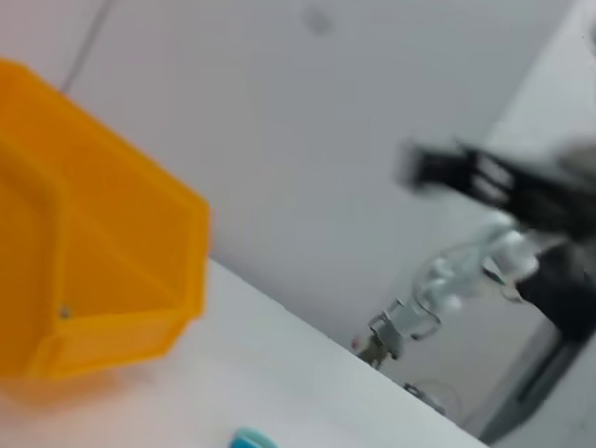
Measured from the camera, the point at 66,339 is 0.405 m away.
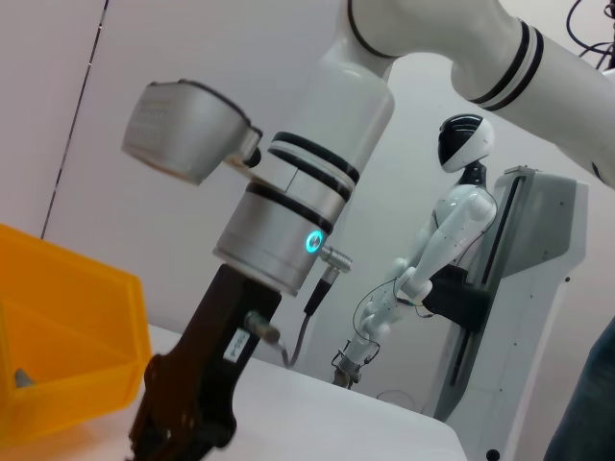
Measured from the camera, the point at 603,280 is 2.542 m away.
